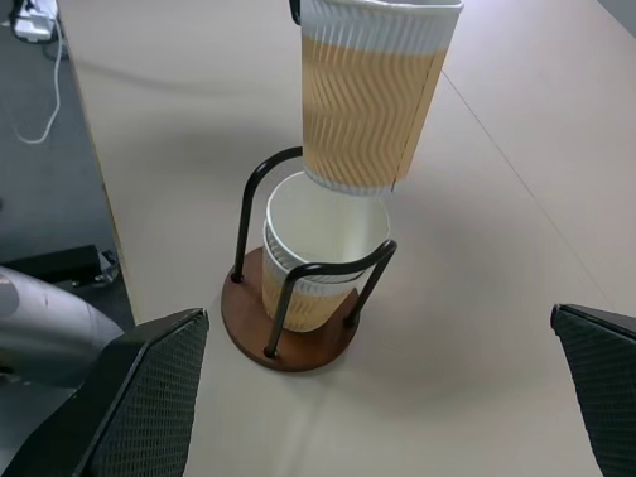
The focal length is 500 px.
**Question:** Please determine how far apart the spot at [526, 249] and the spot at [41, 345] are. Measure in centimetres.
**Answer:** 48.2 cm

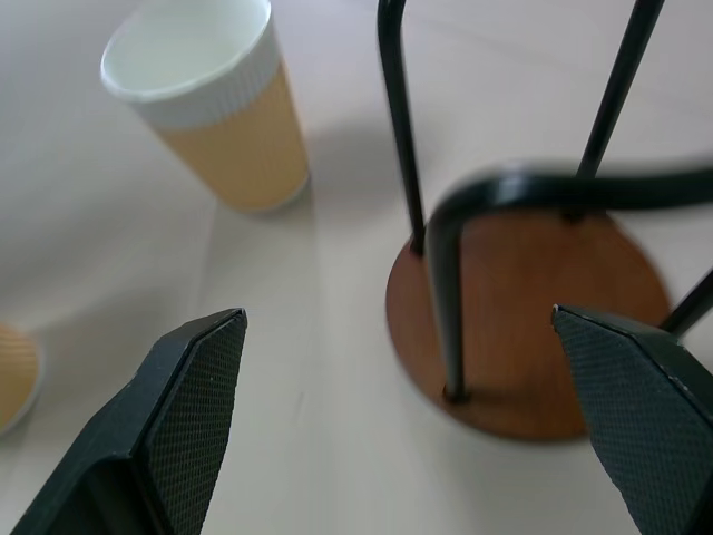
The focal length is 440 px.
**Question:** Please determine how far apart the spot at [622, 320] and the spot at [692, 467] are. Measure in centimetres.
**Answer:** 3.1 cm

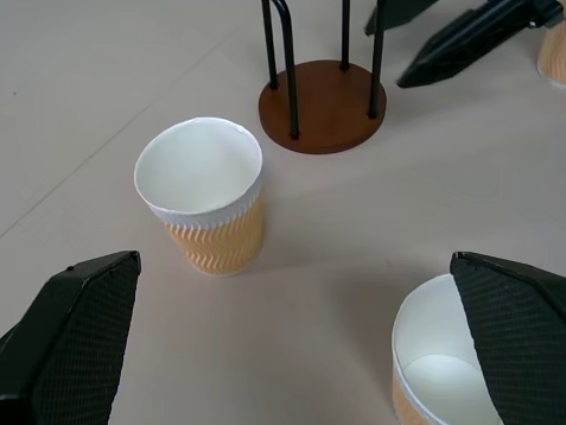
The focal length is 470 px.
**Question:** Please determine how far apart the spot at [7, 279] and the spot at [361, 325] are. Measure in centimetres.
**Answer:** 26.3 cm

